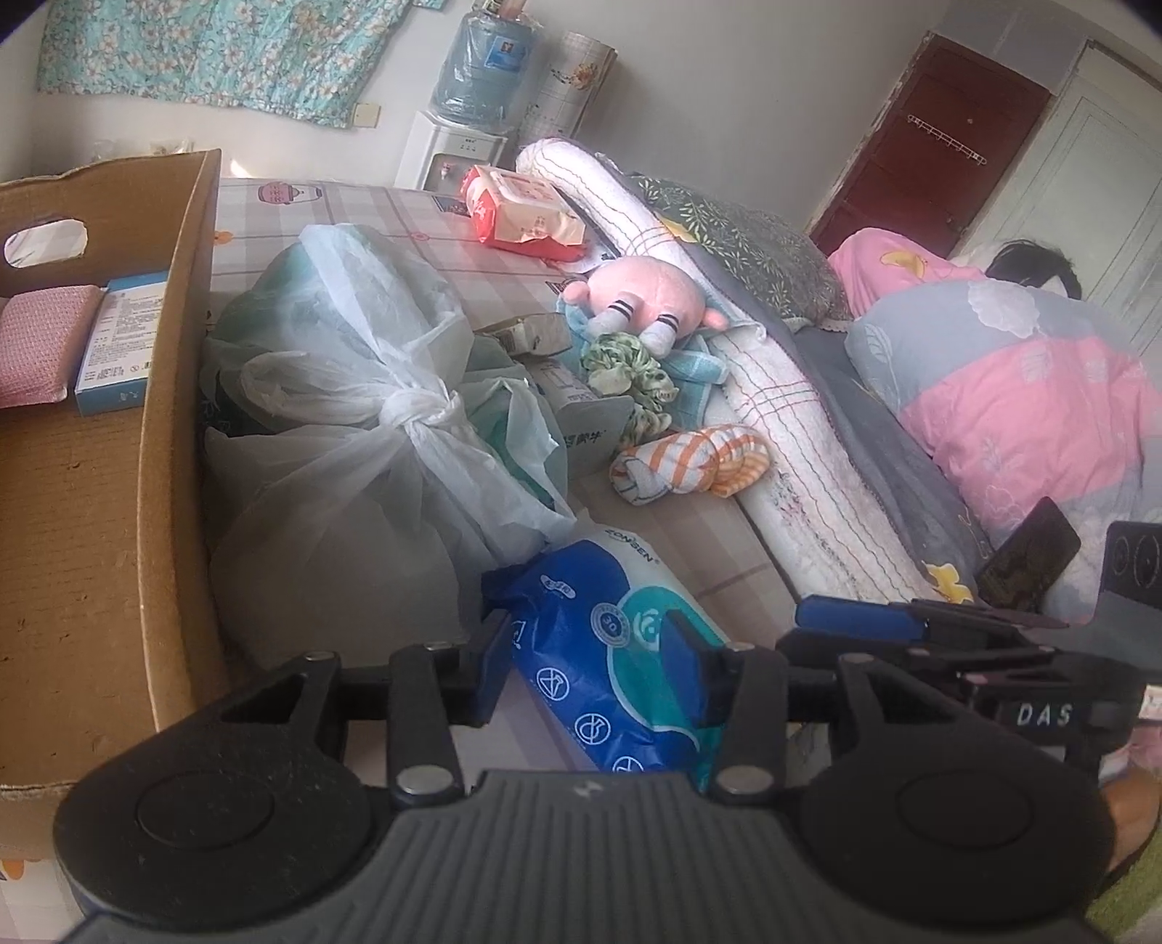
(1) Picture-wise, does getting the pink plush to the orange striped rolled cloth at (691, 465) require moving it down or up?
Solution: Down
(2) Relative to the pink plush, which way is the cardboard box at (175, 436) in the photo: right or left?
Solution: Left
(3) In image coordinates, is the cardboard box at (175, 436) located right or left of the orange striped rolled cloth at (691, 465)?
Solution: Left
(4) Direction check: does moving the green scrunchie to the cardboard box at (175, 436) mean going left or right in the image?
Solution: Left
(5) Find the cardboard box at (175, 436) in the image. Is the red wipes pack to the right or left of it?
Solution: Right
